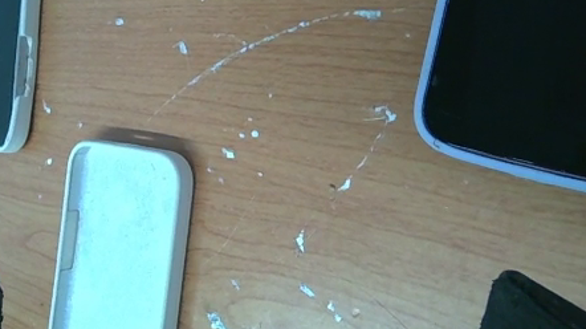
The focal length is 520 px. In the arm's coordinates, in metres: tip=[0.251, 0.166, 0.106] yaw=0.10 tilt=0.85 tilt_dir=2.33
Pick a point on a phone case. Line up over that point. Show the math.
Phone case: at (129, 193)
Going straight down, the gripper lands at: (413, 240)
Error right in the picture ~ -0.133 m
Error up in the picture ~ 0.016 m
Picture right, in the arm's axes = (cos(yaw), sin(yaw)) = (cos(0.10), sin(0.10)) = (0.995, 0.100)
Picture up, in the arm's axes = (-sin(yaw), cos(yaw)) = (-0.100, 0.995)
Move = error right * picture right + error up * picture up = -0.133 * (0.995, 0.100) + 0.016 * (-0.100, 0.995) = (-0.134, 0.003) m
Goal = tip + move = (0.251, 0.166) + (-0.134, 0.003) = (0.117, 0.169) m
Length of the move = sqrt((-0.134)**2 + 0.003**2) = 0.134 m
Lined up before moving (within 0.02 m)? 0.134 >= 0.02, so no
